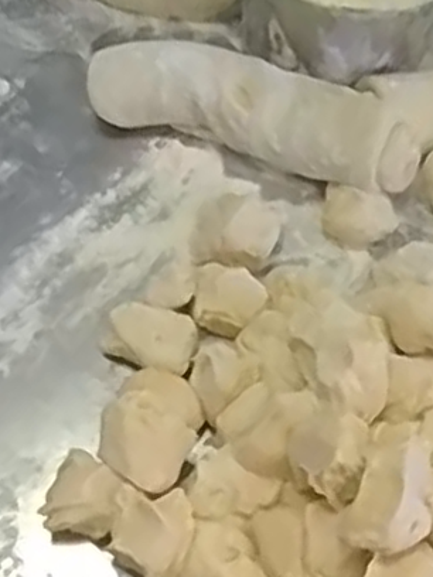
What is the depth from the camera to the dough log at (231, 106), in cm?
58.9
